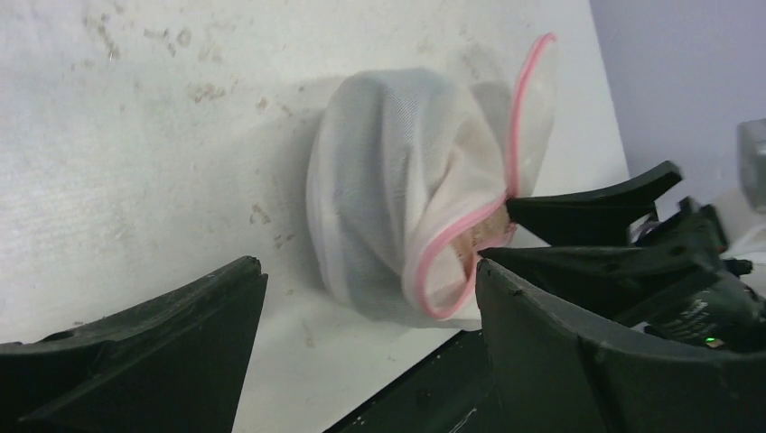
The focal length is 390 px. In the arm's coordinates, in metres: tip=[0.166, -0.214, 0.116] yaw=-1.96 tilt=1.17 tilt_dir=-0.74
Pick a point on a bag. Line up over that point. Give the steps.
Bag: at (415, 173)
Where the gripper would land: (253, 271)
Gap right in the image ~ 0.034 m
Gap up in the image ~ 0.044 m
Image right, in the arm's axes = (cos(yaw), sin(yaw)) = (cos(-1.96), sin(-1.96)) = (-0.379, -0.925)
Image up, in the arm's axes = (-sin(yaw), cos(yaw)) = (0.925, -0.379)
Move = gap right * image right + gap up * image up = 0.034 * (-0.379, -0.925) + 0.044 * (0.925, -0.379) = (0.028, -0.048) m
Goal = tip + move = (0.166, -0.214) + (0.028, -0.048) = (0.194, -0.262) m
Length of the move = sqrt(0.028**2 + (-0.048)**2) = 0.056 m
Lined up before moving (within 0.02 m)? 0.056 >= 0.02, so no
